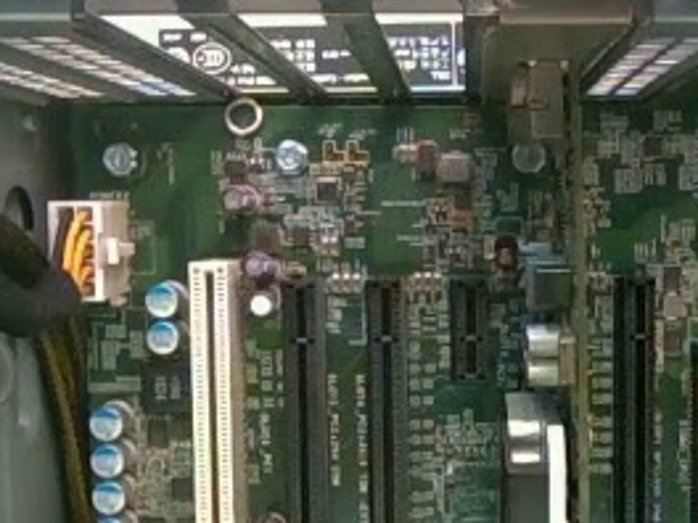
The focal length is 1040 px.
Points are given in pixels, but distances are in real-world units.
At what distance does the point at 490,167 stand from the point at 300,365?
0.069 m

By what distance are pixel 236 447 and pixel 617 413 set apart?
97mm

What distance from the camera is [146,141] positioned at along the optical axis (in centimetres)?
27.4

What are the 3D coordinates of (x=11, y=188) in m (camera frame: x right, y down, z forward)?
(-0.079, -0.017, 0.262)

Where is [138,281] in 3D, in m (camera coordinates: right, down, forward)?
(-0.052, 0.005, 0.275)

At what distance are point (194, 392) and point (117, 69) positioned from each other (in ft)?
0.273

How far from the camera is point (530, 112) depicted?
0.232 metres

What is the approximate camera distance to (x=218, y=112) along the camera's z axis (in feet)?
0.891

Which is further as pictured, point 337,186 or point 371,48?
point 337,186

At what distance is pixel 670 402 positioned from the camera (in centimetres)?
25.9

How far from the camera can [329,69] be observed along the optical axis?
0.218 m

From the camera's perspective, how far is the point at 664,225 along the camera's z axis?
258 millimetres

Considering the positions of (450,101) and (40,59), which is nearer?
(40,59)

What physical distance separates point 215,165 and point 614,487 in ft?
0.430

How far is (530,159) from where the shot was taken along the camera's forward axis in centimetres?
26.1

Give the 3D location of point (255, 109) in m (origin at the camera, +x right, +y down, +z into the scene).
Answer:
(-0.023, -0.038, 0.269)

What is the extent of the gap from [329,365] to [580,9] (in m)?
0.139

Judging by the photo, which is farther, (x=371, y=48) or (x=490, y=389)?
(x=490, y=389)

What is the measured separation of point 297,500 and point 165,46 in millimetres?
127

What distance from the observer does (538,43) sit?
0.173 m

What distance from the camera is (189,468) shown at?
275 mm
